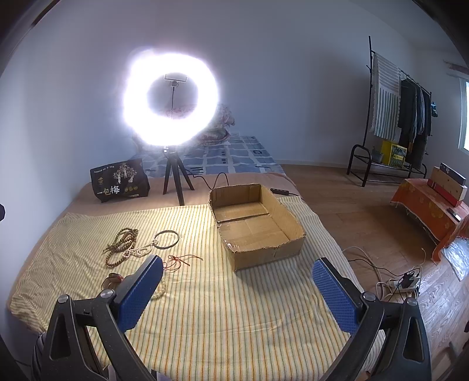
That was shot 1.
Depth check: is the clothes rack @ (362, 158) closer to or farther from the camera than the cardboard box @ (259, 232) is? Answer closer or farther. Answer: farther
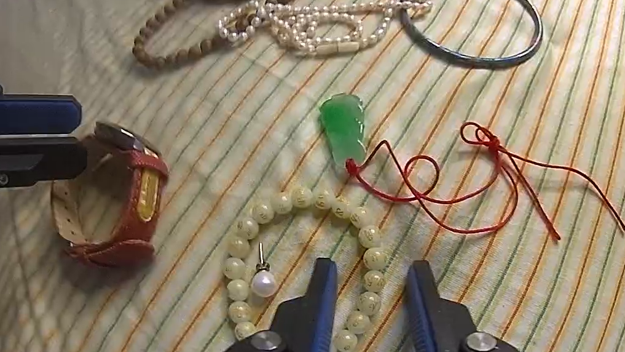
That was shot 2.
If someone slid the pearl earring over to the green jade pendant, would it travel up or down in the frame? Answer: up
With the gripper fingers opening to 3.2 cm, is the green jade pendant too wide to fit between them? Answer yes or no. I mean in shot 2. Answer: no
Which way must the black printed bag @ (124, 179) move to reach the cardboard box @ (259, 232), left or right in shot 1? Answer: right
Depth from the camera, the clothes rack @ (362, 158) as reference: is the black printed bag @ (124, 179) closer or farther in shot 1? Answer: closer
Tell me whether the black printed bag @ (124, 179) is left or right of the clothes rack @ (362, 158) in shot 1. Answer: left
